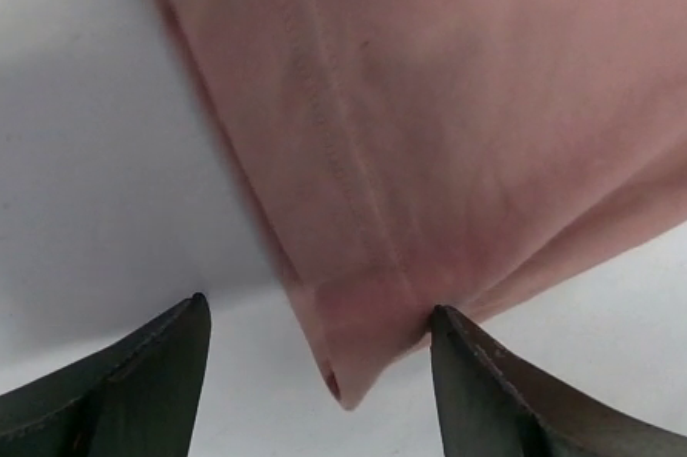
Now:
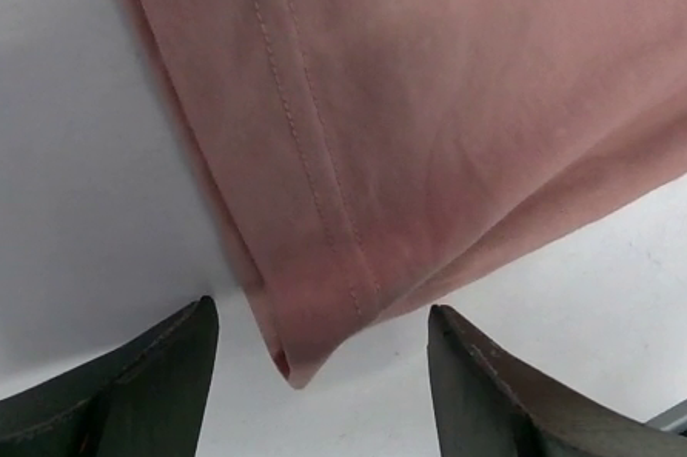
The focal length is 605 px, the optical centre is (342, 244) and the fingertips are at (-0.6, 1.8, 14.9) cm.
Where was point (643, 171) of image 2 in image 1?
out of view
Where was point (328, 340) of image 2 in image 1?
[376, 362]
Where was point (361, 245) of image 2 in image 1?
[405, 273]
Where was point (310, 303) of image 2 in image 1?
[358, 328]
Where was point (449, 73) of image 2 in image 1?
[483, 112]
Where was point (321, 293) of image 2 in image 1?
[368, 318]
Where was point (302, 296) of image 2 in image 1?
[350, 321]
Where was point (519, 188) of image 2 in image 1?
[560, 216]
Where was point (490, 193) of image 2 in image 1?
[530, 221]
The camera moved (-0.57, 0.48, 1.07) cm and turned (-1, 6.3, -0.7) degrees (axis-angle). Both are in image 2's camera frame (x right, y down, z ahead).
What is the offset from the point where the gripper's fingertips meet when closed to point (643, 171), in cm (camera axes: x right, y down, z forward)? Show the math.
In image 1: out of view, so can't triangulate
Estimated depth ~ 16.9 cm
Right of the camera = (x - centre x) * depth / focal length = (643 - 342) * 16.9 / 605 = 8.4 cm
Down from the camera = (y - centre y) * depth / focal length = (171 - 244) * 16.9 / 605 = -2.0 cm
Offset = (right, down, depth) - fingertips = (8.4, -2.0, 16.9) - (-0.6, 1.8, 14.9) = (9.0, -3.8, 2.0) cm
Would the fingertips close on that exact spot? no
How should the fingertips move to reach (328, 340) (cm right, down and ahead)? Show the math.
In image 1: (376, 362)
Lens distortion: small
With the camera's turn undone = (376, 362) rotated by (1, -6.3, 0.7) degrees = (308, 351)
Disparity in x = 308 - 328 = -20 px
Pixels from centre = 308 - 342 = -34 px
Depth = (focal length * move right - pixels from centre * move ahead) / disparity = (605 * (-0.57) - (-34) * 1.07) / (-20) = (-344.85 - (-36.38)) / (-20) = -308.47 / (-20) = 15.4 cm
Right of the camera = (x - centre x) * depth / focal length = (328 - 342) * 15.4 / 605 = -0.4 cm
Down from the camera = (y - centre y) * depth / focal length = (340 - 244) * 15.4 / 605 = 2.4 cm
Offset = (right, down, depth) - fingertips = (-0.4, 2.4, 15.4) - (-0.6, 1.8, 14.9) = (0.2, 0.6, 0.5) cm
Would the fingertips close on that exact spot? yes
